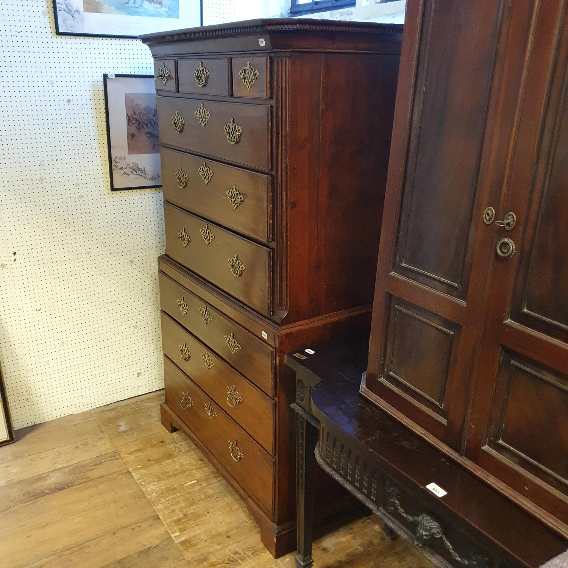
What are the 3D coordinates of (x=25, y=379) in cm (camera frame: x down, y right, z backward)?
(47, -127, -263)

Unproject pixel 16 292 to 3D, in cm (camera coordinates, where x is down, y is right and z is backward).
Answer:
(4, -124, -249)

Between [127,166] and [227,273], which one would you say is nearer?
[227,273]

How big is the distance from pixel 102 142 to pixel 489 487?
2169 millimetres

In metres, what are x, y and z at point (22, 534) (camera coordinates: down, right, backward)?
(0.96, -1.00, -2.05)

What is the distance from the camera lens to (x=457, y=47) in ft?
3.54

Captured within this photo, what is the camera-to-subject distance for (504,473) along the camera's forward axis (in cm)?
111

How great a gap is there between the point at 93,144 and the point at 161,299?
2.57 feet

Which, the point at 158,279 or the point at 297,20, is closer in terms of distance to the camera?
the point at 297,20

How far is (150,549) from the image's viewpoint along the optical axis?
1.99 metres

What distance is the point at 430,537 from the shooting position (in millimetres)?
1165

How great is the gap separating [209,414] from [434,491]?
50.9 inches

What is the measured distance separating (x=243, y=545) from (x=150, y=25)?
229 centimetres

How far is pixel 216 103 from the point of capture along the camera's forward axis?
5.93 ft

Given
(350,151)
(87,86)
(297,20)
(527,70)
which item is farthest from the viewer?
(87,86)

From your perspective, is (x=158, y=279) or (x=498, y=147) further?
(x=158, y=279)

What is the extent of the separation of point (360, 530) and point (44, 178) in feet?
6.59

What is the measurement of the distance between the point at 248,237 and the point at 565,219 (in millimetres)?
1063

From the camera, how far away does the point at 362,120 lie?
1.68 m

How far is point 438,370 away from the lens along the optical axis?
1.25 metres

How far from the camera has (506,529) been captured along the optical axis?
1.04 m

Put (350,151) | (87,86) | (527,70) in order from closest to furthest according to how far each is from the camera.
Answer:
(527,70)
(350,151)
(87,86)

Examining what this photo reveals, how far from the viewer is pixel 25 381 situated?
263 cm
